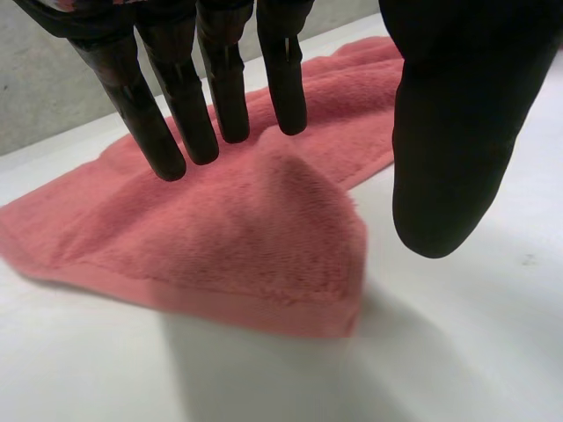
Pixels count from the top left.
Question: Estimate depth: the point at (62, 77). Measure in centimeters.
Answer: Somewhere near 62.3 centimetres.

Question: which of the point at (244, 61) and the point at (502, 403) does the camera see from farther away
Answer: That would be the point at (244, 61).

Question: How far from the camera would you say the point at (493, 353) is in centimeters?
Answer: Somewhere near 14.7 centimetres.

Question: In this picture, how far from the camera is the point at (427, 403) in centimeters?
Answer: That's 13.3 centimetres.

Question: How far off is the point at (112, 332) from whoever took this picture in centimeters?
Answer: 18.0 centimetres.

Question: what depth is the point at (475, 403) at
Measure in centimeters.
Answer: Roughly 13.1 centimetres from the viewpoint.

Question: Estimate the true distance between the point at (427, 403) and the point at (112, 332). Measure in centimeters.
Answer: Around 15.4 centimetres, point to point.

